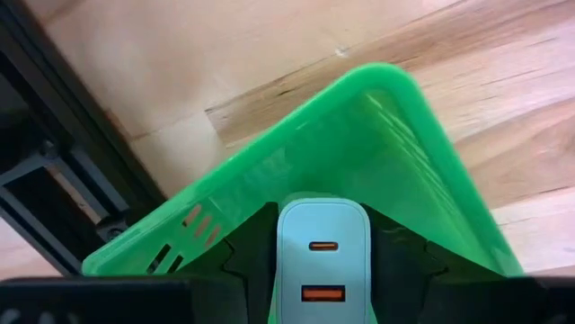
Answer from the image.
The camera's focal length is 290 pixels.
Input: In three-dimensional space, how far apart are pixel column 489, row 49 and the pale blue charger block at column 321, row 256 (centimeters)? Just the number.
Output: 9
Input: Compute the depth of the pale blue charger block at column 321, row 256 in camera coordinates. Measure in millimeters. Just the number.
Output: 81
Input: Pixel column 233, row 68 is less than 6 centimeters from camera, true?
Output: no
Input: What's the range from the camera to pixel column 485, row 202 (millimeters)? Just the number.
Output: 127
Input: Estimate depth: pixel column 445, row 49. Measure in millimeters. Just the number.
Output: 100
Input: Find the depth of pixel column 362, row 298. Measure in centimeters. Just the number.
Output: 8
